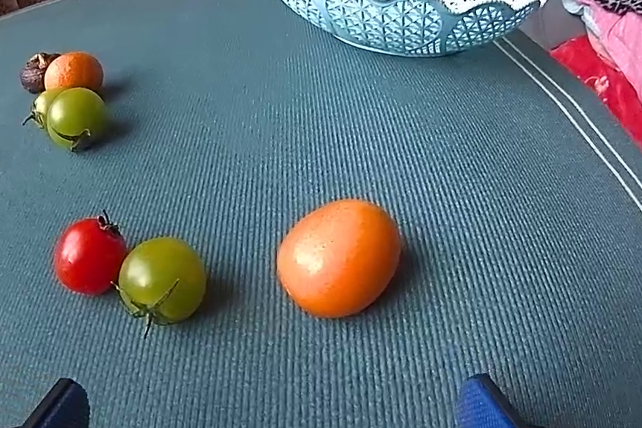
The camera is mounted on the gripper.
If someone pokes the right side of the smooth oval orange fruit at (338, 255) from the camera's perspective, does it slide farther or closer with respect to the glossy green tomato at (161, 280)?
Closer
A crop window is centered on the red tomato at (90, 255). To re-center it on the smooth oval orange fruit at (338, 255), which way should it slide, right or left?
Right
